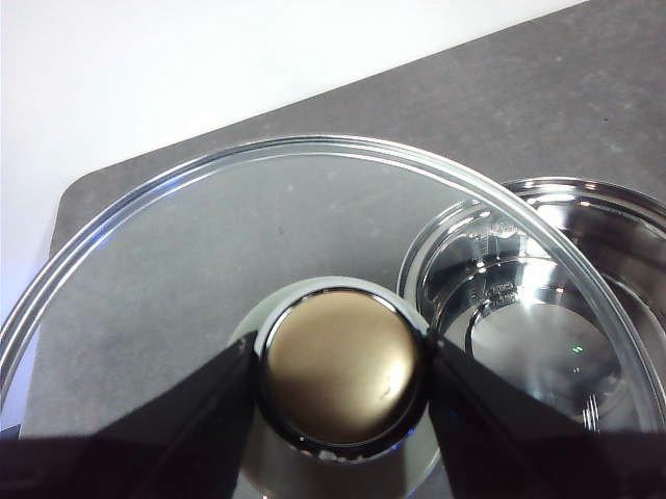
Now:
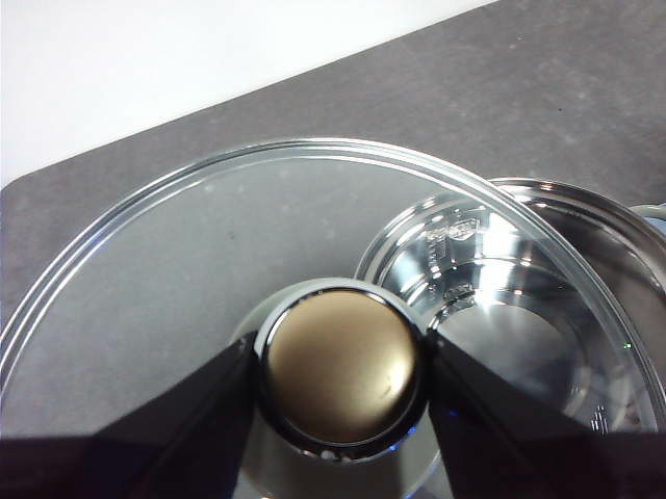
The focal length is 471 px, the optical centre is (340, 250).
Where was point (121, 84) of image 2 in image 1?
[185, 90]
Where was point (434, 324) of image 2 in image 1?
[476, 319]
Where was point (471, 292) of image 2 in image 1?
[514, 289]
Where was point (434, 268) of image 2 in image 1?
[479, 264]
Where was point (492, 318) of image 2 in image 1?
[533, 314]
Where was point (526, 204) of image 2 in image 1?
[567, 204]
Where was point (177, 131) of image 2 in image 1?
[233, 135]
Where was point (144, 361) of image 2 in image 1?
[197, 342]
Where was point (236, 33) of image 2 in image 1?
[292, 44]
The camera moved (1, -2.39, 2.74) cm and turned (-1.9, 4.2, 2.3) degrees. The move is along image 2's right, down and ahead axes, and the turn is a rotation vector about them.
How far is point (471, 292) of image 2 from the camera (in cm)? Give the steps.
Same point in image 1: (514, 289)
Lens distortion: small
Without the rotation = (514, 289) rotated by (1.9, -4.2, -2.3) degrees = (477, 266)
Disparity in y = 266 - 292 = -26 px
Pixels from centre = 266 - 250 = 16 px
Depth = (focal length * move down - pixels from centre * move ahead) / disparity = (471 * (-2.39) - 16 * 2.74) / (-26) = (-1125.69 - 43.84) / (-26) = -1169.53 / (-26) = 45.0 cm
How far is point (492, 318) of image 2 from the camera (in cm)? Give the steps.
Same point in image 1: (533, 314)
Lens distortion: small
Without the rotation = (533, 314) rotated by (1.9, -4.2, -2.3) degrees = (495, 290)
Disparity in y = 290 - 318 = -28 px
Pixels from centre = 290 - 250 = 40 px
Depth = (focal length * move down - pixels from centre * move ahead) / disparity = (471 * (-2.39) - 40 * 2.74) / (-28) = (-1125.69 - 109.6) / (-28) = -1235.29 / (-28) = 44.1 cm
